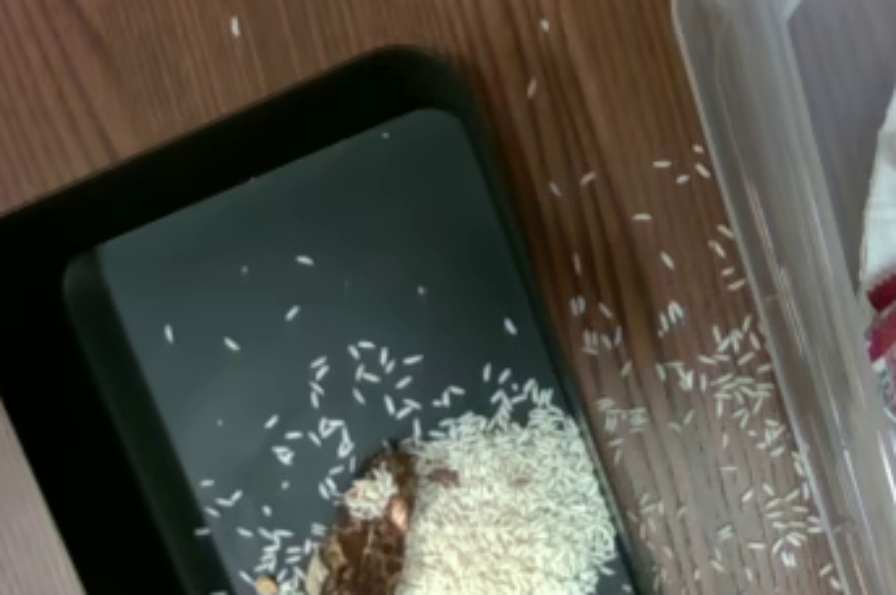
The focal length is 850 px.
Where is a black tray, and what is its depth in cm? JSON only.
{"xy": [346, 176], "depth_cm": 29.6}
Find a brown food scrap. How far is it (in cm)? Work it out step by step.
Pixel: (361, 554)
Opposite edges: (324, 542), (403, 556)
Span in pixels = sqrt((403 - 324)^2 + (556 - 542)^2) = 80 px
Real span: about 2.8 cm
Depth = focal length * real span / span in pixels = 850 * 2.8 / 80 = 29.8 cm
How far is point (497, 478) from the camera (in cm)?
30.6
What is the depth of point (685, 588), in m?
0.310
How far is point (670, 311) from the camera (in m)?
0.295
